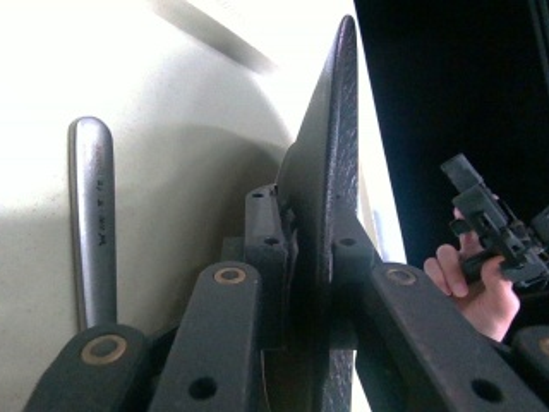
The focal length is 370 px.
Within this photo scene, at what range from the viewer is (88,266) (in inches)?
3.87

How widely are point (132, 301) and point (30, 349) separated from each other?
0.104 feet

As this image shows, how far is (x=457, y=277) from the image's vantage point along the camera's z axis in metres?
0.371

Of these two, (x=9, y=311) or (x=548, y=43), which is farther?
(x=548, y=43)

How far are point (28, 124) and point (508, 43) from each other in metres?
1.296

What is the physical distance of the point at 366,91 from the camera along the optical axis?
0.532m

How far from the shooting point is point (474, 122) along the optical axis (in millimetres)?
1118

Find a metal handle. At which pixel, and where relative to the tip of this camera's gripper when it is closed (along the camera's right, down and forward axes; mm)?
(91,206), offset (-56, -7, -11)

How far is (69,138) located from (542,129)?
4.103 ft

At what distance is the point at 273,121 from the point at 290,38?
105mm

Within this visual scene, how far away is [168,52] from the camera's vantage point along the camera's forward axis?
0.147 m

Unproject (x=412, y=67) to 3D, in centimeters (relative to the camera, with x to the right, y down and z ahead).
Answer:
(42.6, -42.7, 116.9)

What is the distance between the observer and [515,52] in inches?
42.05

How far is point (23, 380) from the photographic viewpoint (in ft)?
0.263

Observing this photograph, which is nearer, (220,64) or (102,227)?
(102,227)

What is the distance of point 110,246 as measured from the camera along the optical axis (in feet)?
0.346

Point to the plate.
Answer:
[331, 146]

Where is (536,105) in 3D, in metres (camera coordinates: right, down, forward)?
(0.720, -0.277, 1.053)

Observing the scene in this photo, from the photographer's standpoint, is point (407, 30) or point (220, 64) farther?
point (407, 30)
